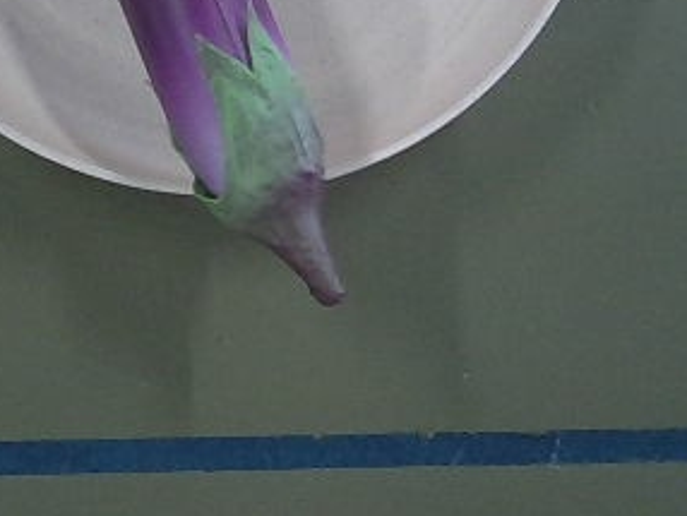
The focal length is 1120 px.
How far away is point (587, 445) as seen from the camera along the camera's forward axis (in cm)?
35.3

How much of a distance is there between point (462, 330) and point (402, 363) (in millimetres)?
21

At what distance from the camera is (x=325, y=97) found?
1.106ft

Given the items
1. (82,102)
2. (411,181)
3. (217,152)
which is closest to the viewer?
(217,152)

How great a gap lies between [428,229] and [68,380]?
0.389ft

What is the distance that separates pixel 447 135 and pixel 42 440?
0.505ft

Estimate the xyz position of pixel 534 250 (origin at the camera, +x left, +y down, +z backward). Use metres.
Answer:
(-0.058, -0.003, -0.352)

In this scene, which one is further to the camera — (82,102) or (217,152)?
(82,102)

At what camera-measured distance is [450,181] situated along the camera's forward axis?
0.348 meters

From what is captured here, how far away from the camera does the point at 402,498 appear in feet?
1.138

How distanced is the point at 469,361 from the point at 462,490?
0.039m

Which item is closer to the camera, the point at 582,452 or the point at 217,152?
the point at 217,152

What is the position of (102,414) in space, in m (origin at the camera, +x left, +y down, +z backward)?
(0.072, 0.047, -0.336)

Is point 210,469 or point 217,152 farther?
point 210,469

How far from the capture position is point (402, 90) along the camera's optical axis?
0.334 metres

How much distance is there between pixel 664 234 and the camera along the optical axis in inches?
14.02

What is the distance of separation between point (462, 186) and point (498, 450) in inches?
3.16

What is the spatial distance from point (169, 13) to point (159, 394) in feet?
0.392

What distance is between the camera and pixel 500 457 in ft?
1.147

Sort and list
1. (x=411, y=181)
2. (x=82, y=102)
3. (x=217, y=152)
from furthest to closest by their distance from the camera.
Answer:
1. (x=411, y=181)
2. (x=82, y=102)
3. (x=217, y=152)

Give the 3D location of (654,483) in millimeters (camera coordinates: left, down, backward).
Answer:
(-93, 68, -356)

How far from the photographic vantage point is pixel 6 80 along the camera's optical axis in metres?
0.318

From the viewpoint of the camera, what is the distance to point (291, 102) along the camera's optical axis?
28.1 centimetres
